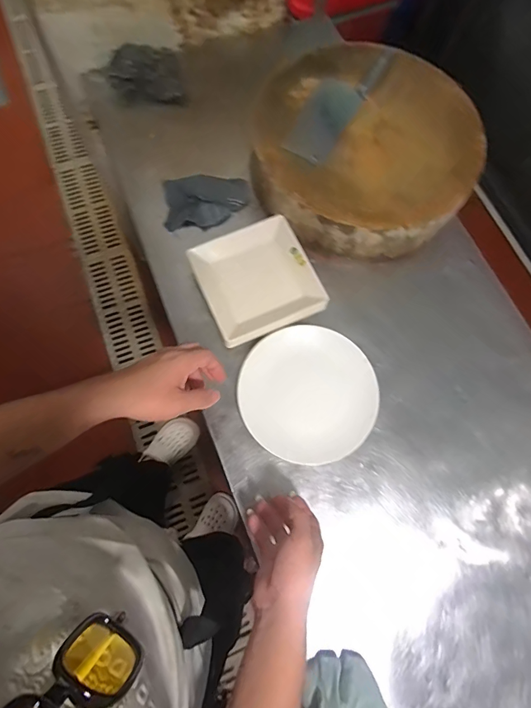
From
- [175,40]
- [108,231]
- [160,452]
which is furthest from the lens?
[108,231]

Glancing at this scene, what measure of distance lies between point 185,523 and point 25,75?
238.1cm

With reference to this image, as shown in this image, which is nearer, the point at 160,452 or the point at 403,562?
the point at 403,562

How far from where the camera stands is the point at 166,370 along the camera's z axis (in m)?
0.434

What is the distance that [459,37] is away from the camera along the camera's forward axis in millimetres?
1578

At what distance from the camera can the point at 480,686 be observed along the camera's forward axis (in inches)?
21.72

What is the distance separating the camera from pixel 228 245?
2.288 ft

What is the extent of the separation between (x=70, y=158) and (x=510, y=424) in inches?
81.71

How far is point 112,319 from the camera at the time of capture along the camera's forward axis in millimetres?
1619

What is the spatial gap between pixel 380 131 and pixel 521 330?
1.420 ft

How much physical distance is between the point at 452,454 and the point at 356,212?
43.2 cm

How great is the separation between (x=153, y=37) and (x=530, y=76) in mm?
1432

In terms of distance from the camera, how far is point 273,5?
92.2 cm

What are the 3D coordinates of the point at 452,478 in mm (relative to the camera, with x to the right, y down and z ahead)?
(305, 203, 643)

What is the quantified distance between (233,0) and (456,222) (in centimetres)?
70.3

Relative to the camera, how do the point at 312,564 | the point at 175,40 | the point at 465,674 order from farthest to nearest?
the point at 175,40
the point at 465,674
the point at 312,564

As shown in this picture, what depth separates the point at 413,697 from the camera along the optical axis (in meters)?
0.549

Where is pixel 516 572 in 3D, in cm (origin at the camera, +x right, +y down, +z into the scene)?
(38.0, 33.2, 59.9)

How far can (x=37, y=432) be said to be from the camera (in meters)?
0.386

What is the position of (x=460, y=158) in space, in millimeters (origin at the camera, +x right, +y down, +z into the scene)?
(343, -344, 695)

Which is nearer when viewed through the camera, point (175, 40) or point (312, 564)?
point (312, 564)

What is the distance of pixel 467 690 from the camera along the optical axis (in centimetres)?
55.1
